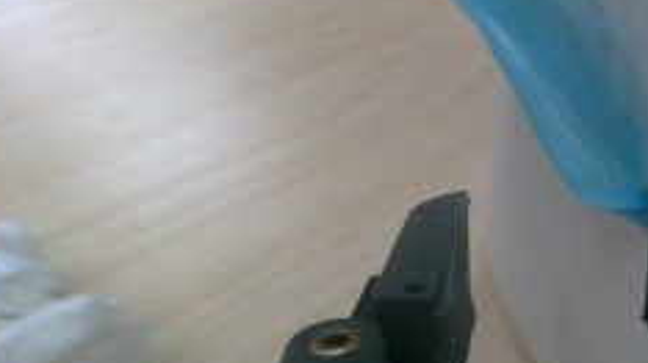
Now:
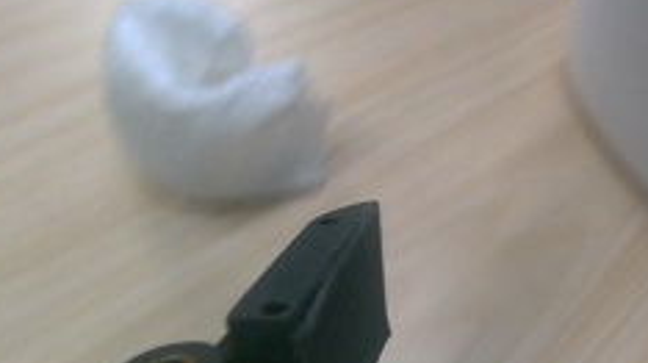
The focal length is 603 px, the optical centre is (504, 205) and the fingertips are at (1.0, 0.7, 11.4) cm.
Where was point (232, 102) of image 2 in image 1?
[12, 347]
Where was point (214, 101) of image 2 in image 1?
out of view
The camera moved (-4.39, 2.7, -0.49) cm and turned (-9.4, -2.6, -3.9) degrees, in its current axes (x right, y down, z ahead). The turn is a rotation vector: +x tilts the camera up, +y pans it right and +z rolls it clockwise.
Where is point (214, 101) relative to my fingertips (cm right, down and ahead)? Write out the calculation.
Match in image 1: out of view, so can't triangulate
Estimated depth ≈ 14.1 cm
Right of the camera = (x − centre x) × depth ÷ focal length = (214 − 504) × 14.1 ÷ 603 = -6.8 cm
Down from the camera = (y − centre y) × depth ÷ focal length = (101 − 205) × 14.1 ÷ 603 = -2.4 cm
Offset = (right, down, depth) − fingertips = (-6.8, -2.4, 14.1) − (1.0, 0.7, 11.4) = (-7.8, -3.1, 2.7) cm
Between the fingers? no
